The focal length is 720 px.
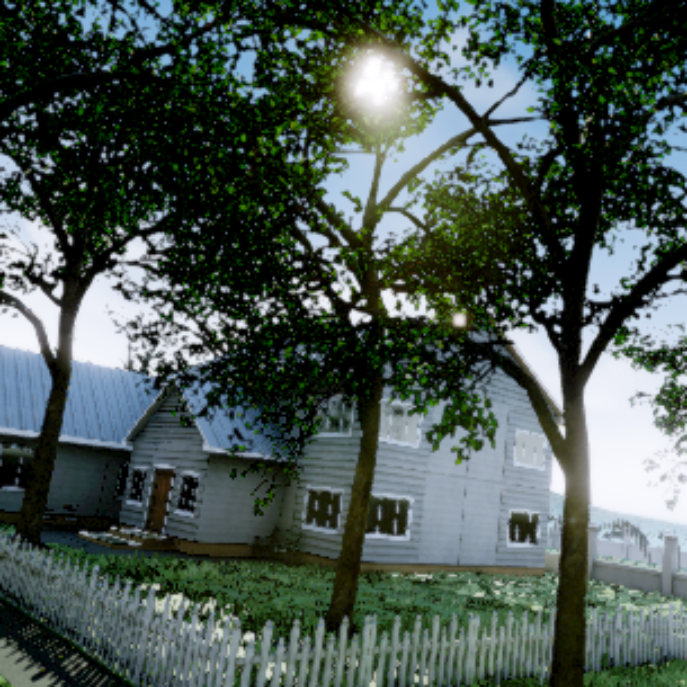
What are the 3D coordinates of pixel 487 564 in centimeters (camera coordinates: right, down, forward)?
(534, 802, 2560)

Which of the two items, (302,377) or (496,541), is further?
(496,541)

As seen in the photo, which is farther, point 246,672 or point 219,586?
point 219,586

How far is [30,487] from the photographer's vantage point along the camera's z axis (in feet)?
67.5

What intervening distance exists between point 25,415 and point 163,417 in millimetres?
5526

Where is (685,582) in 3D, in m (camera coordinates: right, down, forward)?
(12.35, 8.58, 24.57)

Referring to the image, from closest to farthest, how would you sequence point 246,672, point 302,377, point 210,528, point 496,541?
point 246,672 < point 302,377 < point 210,528 < point 496,541

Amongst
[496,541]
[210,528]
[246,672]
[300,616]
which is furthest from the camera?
[496,541]

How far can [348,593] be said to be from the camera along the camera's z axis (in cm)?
1294

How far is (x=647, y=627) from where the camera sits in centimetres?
1327

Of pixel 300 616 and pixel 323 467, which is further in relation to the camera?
pixel 323 467

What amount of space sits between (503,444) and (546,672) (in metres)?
15.6

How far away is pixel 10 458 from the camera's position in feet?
91.6

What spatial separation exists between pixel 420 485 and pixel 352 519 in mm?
10951

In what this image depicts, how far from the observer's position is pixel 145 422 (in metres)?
27.9

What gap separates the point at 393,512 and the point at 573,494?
49.3ft

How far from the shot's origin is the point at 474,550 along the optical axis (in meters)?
25.2

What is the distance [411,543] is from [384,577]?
6.88 ft

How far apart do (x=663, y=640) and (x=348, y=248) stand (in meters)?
10.1

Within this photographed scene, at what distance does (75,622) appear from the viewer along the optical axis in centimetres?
1140

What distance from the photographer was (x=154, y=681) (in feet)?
29.9

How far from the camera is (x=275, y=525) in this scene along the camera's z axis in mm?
24803

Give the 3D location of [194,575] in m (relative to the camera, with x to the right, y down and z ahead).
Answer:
(-3.52, 5.73, 18.18)
